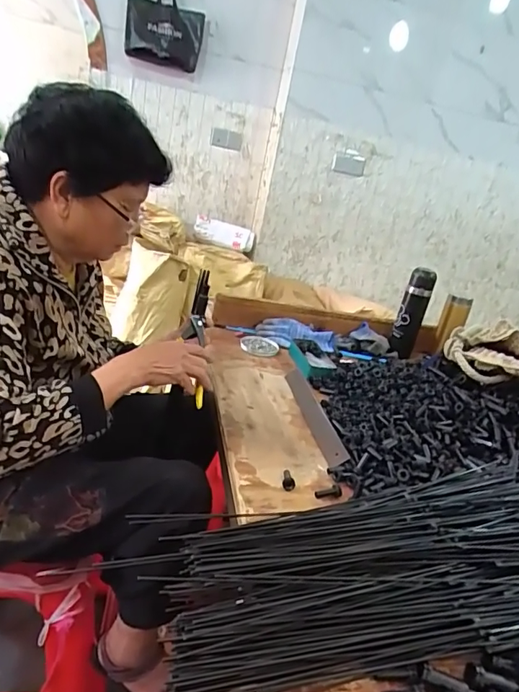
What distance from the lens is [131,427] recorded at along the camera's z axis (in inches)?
40.87

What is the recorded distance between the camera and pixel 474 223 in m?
2.665

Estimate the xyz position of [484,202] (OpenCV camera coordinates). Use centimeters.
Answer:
(120.3, -76.7, 262.0)

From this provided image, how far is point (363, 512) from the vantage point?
0.625 metres

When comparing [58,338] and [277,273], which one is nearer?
[58,338]

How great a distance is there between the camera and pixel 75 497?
2.395 feet

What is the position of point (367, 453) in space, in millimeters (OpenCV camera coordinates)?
(171, 170, 769)

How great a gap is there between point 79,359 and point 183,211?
210.2cm

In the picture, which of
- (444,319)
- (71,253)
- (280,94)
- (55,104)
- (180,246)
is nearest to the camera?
(55,104)

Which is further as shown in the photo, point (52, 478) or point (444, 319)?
point (444, 319)

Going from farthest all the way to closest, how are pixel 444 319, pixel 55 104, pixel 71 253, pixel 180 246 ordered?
pixel 180 246 > pixel 444 319 > pixel 71 253 > pixel 55 104

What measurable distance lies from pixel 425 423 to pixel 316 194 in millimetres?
1963

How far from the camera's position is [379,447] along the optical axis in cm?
78.3

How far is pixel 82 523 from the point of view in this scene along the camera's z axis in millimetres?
716

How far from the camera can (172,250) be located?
2.166m

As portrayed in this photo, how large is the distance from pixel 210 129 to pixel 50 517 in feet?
7.808

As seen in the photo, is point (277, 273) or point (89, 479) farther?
point (277, 273)

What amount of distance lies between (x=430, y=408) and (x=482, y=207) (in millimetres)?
2096

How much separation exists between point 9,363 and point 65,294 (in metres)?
0.174

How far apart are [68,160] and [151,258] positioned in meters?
1.337

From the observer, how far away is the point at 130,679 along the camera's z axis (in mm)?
872

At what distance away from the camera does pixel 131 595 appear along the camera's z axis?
0.762 meters

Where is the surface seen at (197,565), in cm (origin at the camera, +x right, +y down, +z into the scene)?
(-6.7, 23.5, 52.3)
